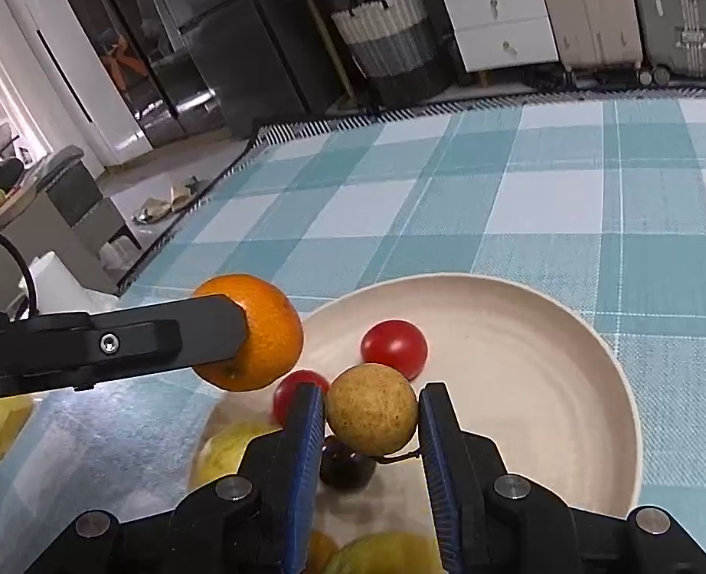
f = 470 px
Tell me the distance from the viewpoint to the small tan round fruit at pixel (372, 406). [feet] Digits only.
0.4
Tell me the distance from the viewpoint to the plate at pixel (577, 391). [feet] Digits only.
0.6
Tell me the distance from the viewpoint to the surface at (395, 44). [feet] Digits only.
5.6
